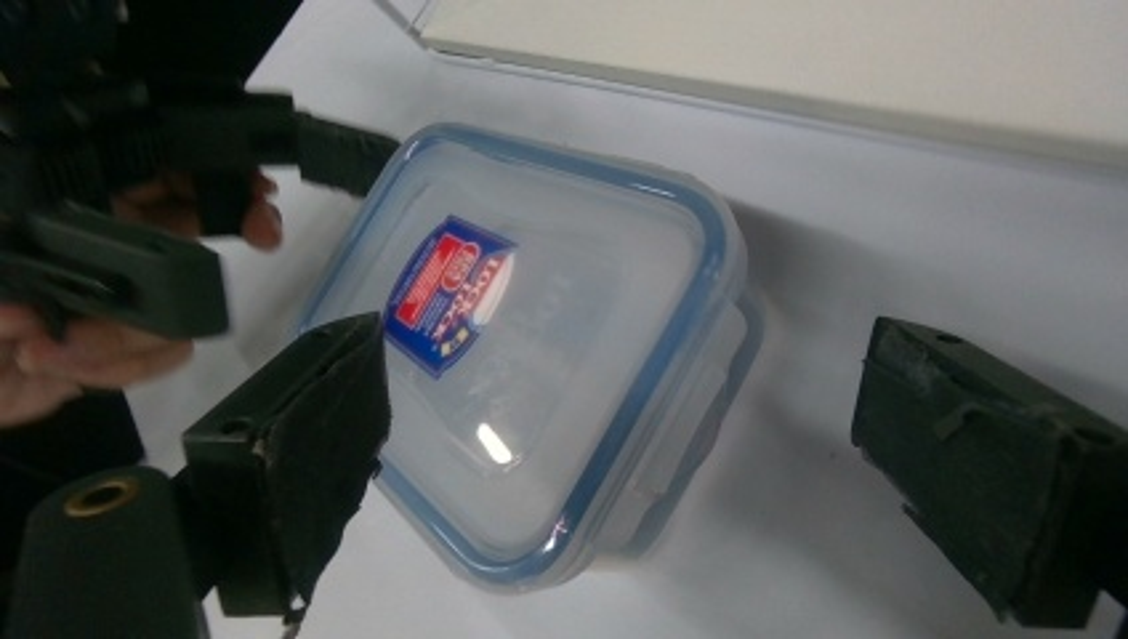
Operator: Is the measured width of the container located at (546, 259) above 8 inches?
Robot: No
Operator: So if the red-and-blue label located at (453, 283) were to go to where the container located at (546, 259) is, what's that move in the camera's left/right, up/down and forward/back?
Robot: 0.9 inches right, 0.2 inches up and 0.5 inches back
